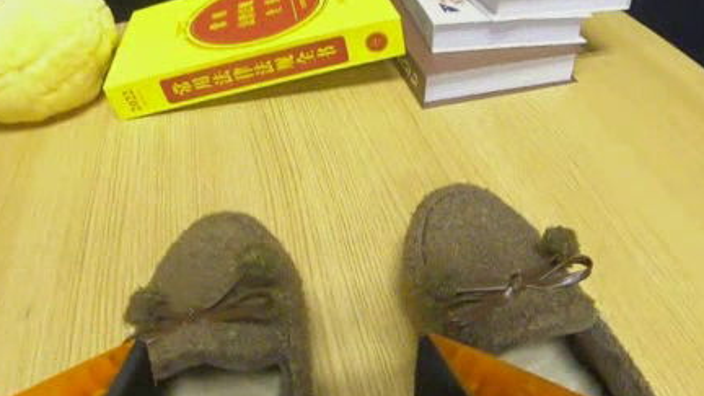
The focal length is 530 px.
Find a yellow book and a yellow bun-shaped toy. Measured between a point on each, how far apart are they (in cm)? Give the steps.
Yellow book: pixel (290, 25), depth ≈ 45.2 cm
Yellow bun-shaped toy: pixel (38, 41), depth ≈ 42.2 cm
Offset across the image ≈ 21.8 cm
Depth offset = 45.2 - 42.2 = 3.0 cm
Distance = √(offset across the image² + depth offset²) = √(21.8² + 3.0²) = 22.0 cm
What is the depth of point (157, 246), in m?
0.336
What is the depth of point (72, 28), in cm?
43.9
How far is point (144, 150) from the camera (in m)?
0.424
